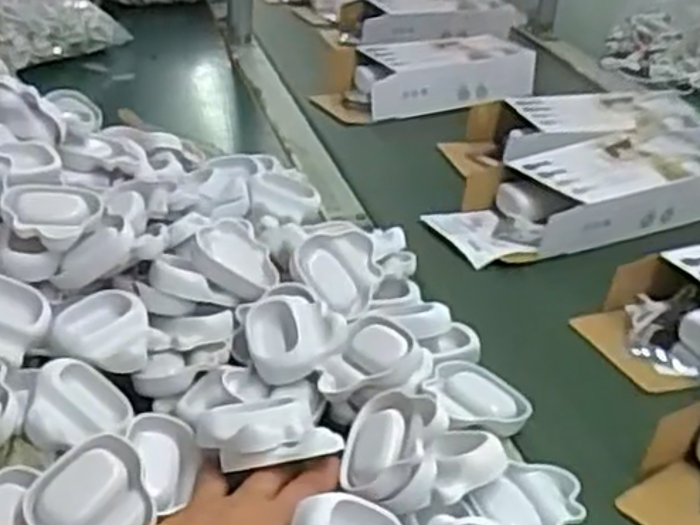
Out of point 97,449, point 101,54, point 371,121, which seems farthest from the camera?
point 101,54

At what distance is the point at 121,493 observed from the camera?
18.01 inches

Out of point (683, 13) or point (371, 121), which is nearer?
point (371, 121)

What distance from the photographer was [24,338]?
54.4 centimetres

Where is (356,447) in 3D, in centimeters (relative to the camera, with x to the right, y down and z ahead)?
(0.3, 9.9, 48.8)

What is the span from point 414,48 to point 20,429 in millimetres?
721

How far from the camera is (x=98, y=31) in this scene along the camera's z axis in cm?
113.4

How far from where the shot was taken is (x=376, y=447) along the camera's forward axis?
1.595 feet

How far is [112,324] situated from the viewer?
1.833 ft

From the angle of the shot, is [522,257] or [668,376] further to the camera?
[522,257]

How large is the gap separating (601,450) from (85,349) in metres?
0.326

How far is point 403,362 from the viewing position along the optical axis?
20.98 inches

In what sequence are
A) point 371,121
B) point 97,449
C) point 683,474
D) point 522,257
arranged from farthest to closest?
point 371,121 > point 522,257 > point 683,474 > point 97,449

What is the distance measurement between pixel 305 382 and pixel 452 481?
0.413 feet

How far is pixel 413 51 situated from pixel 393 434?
0.673 m

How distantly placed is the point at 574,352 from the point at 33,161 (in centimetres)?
40.5

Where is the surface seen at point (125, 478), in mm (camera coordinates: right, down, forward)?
(-116, 111, 460)

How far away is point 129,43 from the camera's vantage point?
46.47 inches

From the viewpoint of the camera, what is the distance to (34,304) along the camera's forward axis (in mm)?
557

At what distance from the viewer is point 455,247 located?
0.760 m

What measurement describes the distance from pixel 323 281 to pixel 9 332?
205 mm

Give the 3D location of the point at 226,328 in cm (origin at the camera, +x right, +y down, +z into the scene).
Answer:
(-8.0, 4.3, 58.8)

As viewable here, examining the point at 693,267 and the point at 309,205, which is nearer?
the point at 693,267
